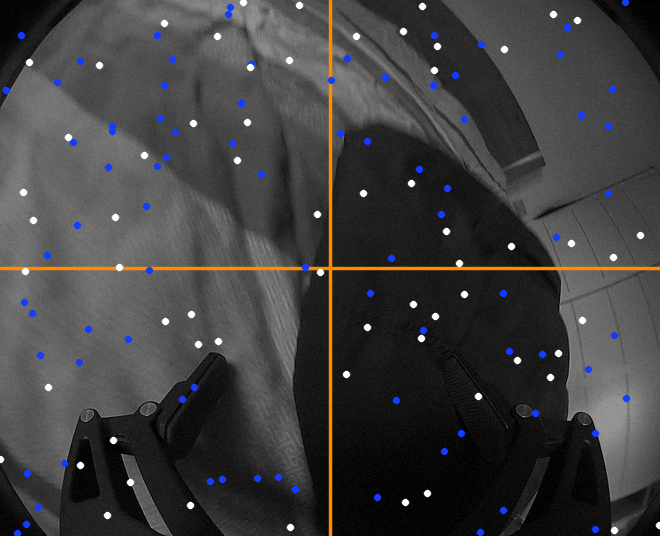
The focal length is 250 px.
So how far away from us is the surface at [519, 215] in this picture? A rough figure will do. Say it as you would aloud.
one thousand six hundred twenty-seven millimetres

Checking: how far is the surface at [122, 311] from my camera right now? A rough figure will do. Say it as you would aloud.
eighty-three millimetres

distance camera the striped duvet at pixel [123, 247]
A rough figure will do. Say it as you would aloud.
eighty-nine millimetres

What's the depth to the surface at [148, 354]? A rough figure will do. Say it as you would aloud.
eighty-seven millimetres

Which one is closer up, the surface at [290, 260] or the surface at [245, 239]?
the surface at [245, 239]

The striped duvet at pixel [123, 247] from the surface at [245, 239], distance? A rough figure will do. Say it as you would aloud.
seventy-two millimetres

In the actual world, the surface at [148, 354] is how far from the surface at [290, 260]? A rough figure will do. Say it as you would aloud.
one hundred six millimetres

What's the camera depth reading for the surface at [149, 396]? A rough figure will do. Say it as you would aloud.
eighty-two millimetres

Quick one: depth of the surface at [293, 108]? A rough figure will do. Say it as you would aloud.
two hundred twenty-eight millimetres

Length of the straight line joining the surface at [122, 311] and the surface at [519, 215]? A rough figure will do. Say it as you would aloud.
two thousand two hundred ninety-one millimetres

